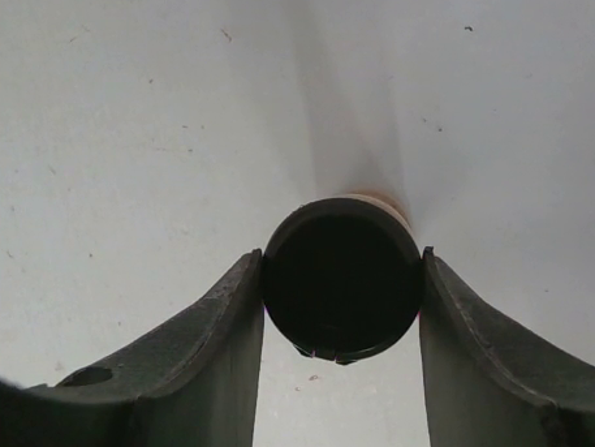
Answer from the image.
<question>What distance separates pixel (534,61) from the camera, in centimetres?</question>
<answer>22.0 centimetres</answer>
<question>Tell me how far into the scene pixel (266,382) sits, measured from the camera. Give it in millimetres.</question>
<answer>254 millimetres</answer>
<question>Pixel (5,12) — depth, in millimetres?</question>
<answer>260 millimetres</answer>
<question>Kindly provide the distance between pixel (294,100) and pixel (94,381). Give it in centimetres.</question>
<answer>18.2 centimetres</answer>
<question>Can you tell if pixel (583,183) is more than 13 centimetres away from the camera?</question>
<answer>yes</answer>
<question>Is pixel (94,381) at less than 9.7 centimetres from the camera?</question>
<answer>yes</answer>
